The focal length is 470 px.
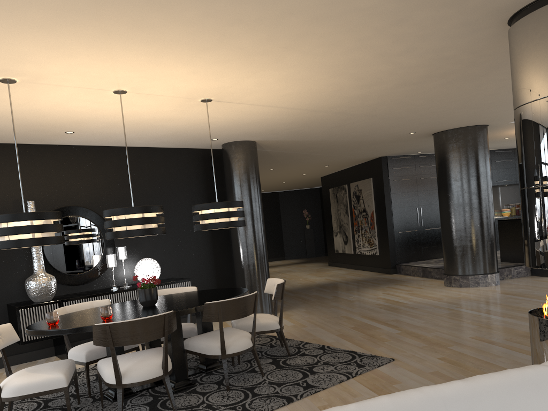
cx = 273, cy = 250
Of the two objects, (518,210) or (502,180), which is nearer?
(502,180)

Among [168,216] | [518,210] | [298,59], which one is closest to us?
[298,59]

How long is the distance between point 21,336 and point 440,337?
4.68m

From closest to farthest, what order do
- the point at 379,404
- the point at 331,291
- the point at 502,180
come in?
1. the point at 379,404
2. the point at 331,291
3. the point at 502,180

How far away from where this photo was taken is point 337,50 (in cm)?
378

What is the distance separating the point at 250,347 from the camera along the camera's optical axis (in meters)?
4.28

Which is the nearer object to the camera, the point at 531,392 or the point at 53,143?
the point at 531,392

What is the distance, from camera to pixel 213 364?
4.73m

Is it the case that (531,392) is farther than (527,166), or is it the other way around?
(527,166)

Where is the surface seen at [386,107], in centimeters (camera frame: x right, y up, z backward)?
(142, 181, -598)

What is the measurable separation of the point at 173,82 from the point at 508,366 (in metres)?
3.80

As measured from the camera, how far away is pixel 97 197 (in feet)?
21.3

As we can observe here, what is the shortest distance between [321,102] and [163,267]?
3.40 meters

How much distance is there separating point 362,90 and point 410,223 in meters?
6.54

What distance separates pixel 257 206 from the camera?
733 cm

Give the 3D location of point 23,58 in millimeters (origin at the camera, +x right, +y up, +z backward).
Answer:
(-1759, 1352, -3314)

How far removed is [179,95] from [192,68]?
2.46 ft

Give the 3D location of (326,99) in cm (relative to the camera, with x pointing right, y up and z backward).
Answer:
(58, 169, -526)

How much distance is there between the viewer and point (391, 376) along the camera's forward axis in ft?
13.4

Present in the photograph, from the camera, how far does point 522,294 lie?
709 cm

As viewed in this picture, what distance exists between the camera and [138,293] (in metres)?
4.33

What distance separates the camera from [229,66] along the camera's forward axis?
154 inches

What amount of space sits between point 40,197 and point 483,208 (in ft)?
22.4
